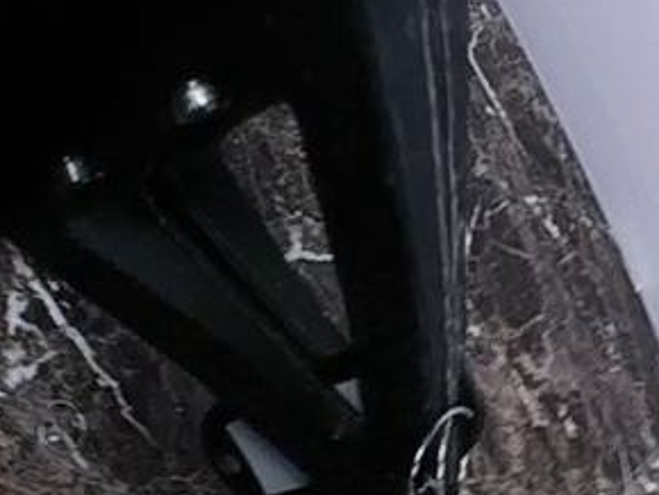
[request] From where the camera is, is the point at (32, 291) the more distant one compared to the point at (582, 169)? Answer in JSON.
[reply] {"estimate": false}
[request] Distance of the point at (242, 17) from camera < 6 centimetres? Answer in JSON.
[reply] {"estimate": false}
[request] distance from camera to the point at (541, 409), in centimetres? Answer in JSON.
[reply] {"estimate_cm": 51.1}
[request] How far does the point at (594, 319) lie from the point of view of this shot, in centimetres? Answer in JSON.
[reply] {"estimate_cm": 58.7}
